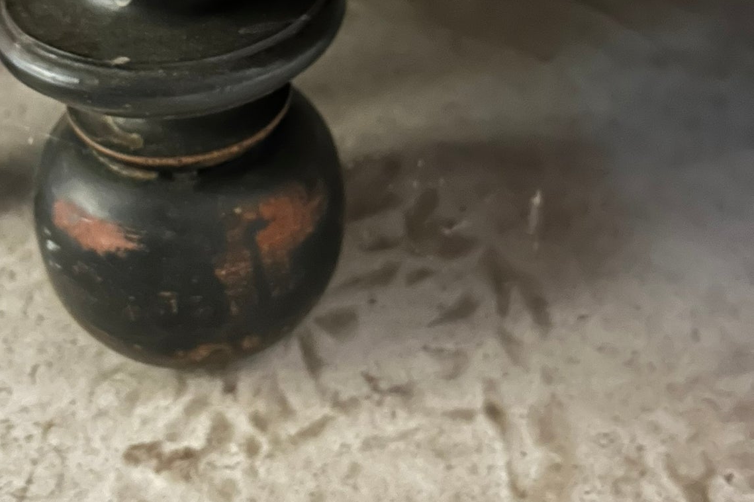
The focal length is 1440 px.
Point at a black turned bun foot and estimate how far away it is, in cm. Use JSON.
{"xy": [178, 139], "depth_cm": 42.3}
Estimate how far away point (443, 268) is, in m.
0.514
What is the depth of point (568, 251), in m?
0.521
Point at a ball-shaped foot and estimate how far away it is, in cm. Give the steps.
Location: (192, 241)
Edge pixels: (44, 259), (339, 221)
Size in the image = √((339 − 44)² + (259 − 221)²) = 297 px
True size ≈ 9.2 cm
Depth = focal length × true size / size in the image = 1440 × 9.2 / 297 = 44.6 cm
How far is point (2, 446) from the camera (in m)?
0.459
